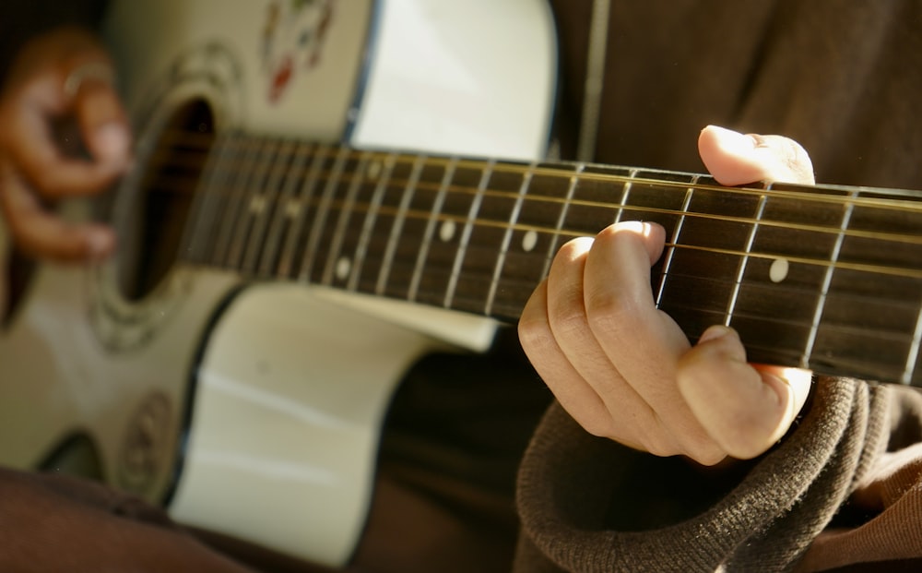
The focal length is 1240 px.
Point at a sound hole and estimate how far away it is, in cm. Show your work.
Pixel: (165, 199)
Edges: (130, 299), (200, 100)
Apparent size = sqrt((200 - 130)^2 + (299 - 100)^2) = 211 px
Real size: about 9.8 cm
Distance = focal length * real size / apparent size = 1240 * 9.8 / 211 = 57.6 cm
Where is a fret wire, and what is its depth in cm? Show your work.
Pixel: (825, 285)
Edges: (803, 366), (849, 204)
Apparent size = sqrt((849 - 803)^2 + (366 - 204)^2) = 168 px
Real size: about 4.2 cm
Distance = focal length * real size / apparent size = 1240 * 4.2 / 168 = 31.0 cm
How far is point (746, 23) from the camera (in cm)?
44.5
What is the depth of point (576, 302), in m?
0.328
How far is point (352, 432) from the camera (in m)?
0.524
